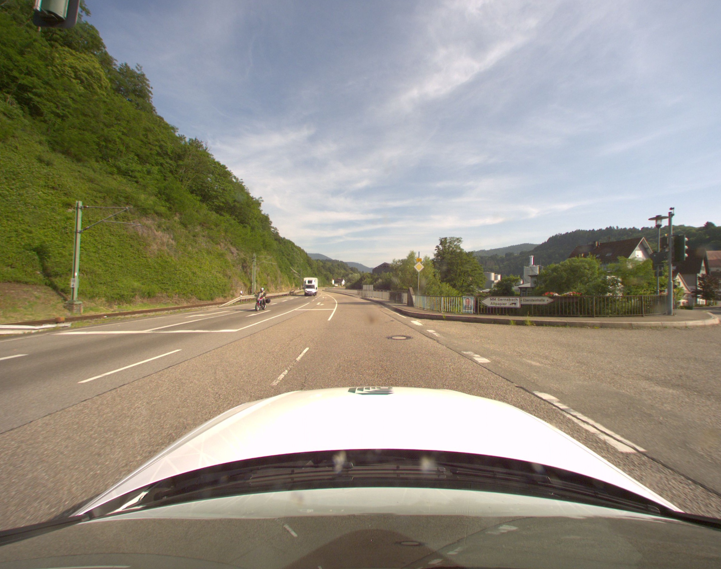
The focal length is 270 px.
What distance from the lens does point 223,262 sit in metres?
45.5

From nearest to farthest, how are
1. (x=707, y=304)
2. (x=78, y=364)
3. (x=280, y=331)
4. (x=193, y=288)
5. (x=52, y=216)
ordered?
1. (x=78, y=364)
2. (x=280, y=331)
3. (x=52, y=216)
4. (x=193, y=288)
5. (x=707, y=304)

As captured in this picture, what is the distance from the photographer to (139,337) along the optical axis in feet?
30.7

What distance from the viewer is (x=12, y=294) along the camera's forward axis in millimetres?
17470

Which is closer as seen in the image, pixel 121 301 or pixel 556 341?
pixel 556 341

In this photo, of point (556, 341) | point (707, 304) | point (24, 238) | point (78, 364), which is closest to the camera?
point (78, 364)

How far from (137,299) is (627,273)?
63.2 m

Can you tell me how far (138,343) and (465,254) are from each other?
248 ft

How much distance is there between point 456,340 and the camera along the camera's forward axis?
781 cm

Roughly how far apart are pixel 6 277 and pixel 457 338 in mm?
28157

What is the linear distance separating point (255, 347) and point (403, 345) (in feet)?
13.1

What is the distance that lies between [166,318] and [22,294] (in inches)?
415

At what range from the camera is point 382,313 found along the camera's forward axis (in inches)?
690

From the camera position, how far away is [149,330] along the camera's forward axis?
11159mm

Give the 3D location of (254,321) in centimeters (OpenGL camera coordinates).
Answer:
(-528, -184, -1371)

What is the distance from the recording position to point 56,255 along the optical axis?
72.2 feet

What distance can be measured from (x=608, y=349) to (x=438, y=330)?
471cm

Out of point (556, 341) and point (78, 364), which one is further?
point (556, 341)

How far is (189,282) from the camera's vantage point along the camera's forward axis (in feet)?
107

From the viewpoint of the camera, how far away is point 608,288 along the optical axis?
4531cm

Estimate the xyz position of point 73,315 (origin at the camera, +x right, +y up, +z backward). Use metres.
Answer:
(-19.23, -2.06, -18.71)

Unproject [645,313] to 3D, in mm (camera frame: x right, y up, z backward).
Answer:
(12382, -1228, -11519)
